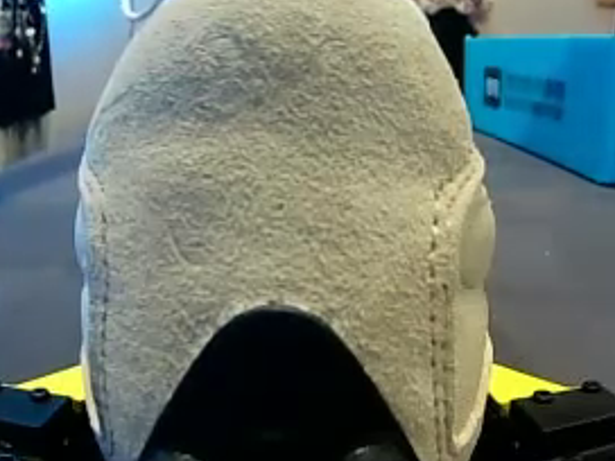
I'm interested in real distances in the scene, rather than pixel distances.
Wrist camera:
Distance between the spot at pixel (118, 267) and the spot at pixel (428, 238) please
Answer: 4.4 centimeters
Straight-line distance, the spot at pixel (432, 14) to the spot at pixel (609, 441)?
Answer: 164.8 centimeters
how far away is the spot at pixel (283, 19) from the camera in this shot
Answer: 5.9 centimeters
